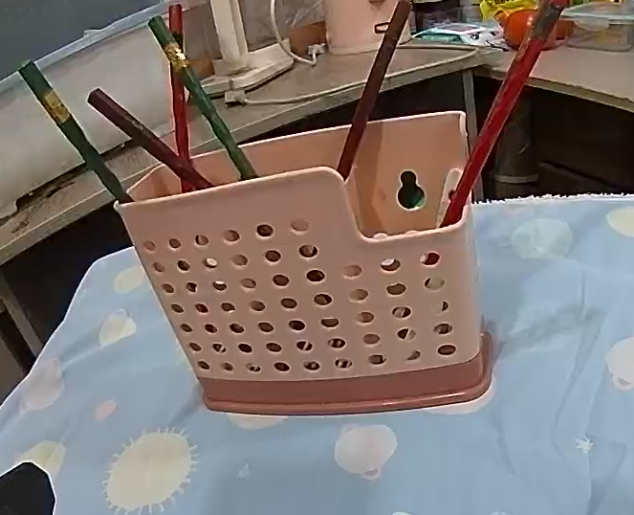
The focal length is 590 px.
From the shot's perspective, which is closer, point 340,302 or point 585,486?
point 585,486

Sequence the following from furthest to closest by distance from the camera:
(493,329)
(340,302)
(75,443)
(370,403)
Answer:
(75,443), (493,329), (370,403), (340,302)

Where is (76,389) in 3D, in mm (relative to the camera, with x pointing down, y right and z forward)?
(91, -197, 443)

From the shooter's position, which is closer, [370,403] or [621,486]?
[621,486]

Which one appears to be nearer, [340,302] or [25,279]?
[340,302]

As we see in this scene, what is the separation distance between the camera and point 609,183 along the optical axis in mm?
876

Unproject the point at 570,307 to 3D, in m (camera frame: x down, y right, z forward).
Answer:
(0.029, 0.161, 0.355)

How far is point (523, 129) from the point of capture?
1.01 m

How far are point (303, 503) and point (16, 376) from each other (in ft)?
2.12

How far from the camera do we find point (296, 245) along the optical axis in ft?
0.95

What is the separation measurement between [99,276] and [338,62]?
58.0 centimetres

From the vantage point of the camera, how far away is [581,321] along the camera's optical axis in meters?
0.34

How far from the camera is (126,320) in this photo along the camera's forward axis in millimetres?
499

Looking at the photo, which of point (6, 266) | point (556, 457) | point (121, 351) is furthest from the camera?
point (6, 266)

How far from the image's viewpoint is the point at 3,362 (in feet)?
2.47

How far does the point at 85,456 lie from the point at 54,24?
78.6 centimetres

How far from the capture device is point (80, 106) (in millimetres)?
748

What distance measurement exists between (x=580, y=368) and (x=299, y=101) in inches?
22.89

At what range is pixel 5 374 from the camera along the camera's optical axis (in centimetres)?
75.8

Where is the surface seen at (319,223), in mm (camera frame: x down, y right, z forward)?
(-16, 1, 280)

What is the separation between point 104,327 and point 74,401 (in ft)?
0.26

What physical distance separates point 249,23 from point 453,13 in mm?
425

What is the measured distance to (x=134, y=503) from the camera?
1.055 ft
